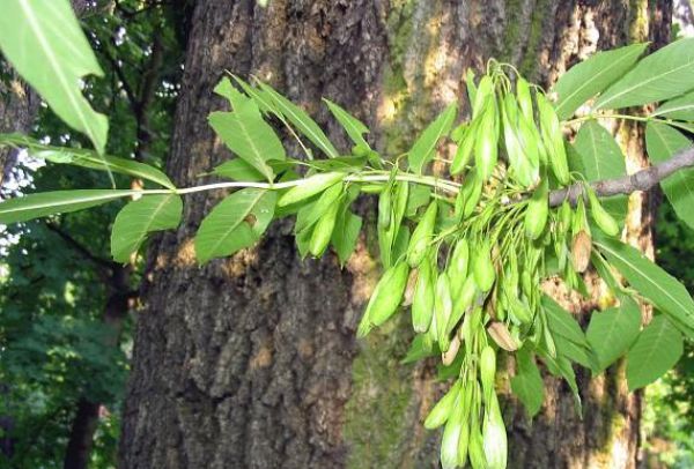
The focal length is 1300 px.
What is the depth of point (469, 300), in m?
0.96
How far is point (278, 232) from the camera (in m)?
1.42
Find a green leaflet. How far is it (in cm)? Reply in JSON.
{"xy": [602, 163], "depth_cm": 108.6}
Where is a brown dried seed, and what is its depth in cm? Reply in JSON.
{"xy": [581, 251], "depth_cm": 96.9}
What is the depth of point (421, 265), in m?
0.97
